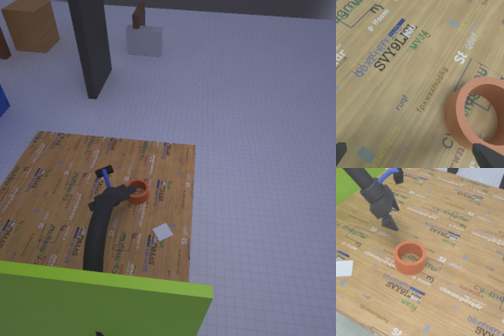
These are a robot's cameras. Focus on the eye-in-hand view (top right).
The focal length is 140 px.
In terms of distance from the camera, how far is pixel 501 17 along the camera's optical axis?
1.010 feet

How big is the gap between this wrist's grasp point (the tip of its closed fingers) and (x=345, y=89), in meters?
0.14

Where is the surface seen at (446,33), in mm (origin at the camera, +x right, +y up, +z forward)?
(49, 97, 274)

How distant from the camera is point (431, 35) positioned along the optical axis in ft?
0.88

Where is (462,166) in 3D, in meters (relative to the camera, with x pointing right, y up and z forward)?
(0.059, -0.114, 0.201)

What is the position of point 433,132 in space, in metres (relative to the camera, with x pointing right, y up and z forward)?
(0.019, -0.071, 0.210)

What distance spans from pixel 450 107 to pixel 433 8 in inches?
8.26

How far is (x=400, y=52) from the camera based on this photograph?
246 millimetres

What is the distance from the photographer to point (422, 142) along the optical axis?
0.20m

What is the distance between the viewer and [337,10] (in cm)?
25.7

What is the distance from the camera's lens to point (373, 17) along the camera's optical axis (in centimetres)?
26.3

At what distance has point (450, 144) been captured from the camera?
0.21m

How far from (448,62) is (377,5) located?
177 mm

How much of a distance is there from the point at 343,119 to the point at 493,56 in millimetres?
274

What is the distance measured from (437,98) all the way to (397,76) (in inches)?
2.86

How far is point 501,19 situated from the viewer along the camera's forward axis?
1.004ft

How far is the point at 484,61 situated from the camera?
26.5 cm

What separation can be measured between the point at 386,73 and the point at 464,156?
16.9cm
